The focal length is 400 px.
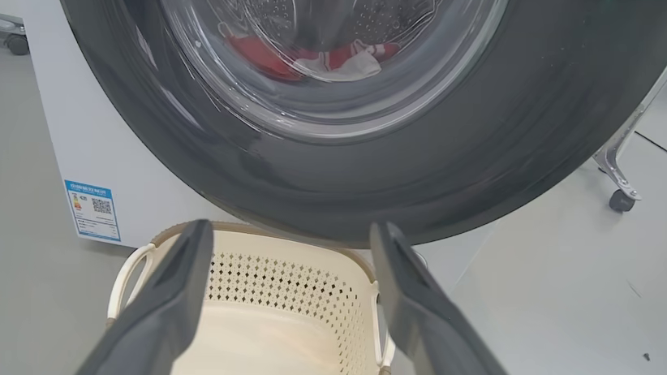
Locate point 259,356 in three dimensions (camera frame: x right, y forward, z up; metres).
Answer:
(-0.100, 0.528, -0.231)

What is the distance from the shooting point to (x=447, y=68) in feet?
1.292

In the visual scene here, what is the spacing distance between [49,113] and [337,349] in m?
0.484

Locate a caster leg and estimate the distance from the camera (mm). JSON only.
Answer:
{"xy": [619, 197], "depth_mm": 1072}

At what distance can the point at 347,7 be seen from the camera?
1.390 ft

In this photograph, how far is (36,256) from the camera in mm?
559

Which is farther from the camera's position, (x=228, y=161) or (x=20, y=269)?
(x=20, y=269)

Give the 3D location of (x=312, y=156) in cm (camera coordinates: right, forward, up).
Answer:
(-2.0, 38.9, 3.0)

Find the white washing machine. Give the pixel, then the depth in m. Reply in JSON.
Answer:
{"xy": [80, 127], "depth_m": 0.460}

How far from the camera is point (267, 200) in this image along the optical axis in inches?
15.51

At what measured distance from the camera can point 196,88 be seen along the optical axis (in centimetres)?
40.6

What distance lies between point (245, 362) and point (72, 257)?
0.317 m

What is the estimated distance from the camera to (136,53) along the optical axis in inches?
14.99

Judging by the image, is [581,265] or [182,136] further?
[581,265]

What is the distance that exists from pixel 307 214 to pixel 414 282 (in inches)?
12.17

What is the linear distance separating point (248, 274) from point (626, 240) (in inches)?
36.33

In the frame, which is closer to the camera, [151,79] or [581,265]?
[151,79]

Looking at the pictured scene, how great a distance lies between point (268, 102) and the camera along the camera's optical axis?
0.432 meters

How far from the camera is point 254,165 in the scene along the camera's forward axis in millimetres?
395
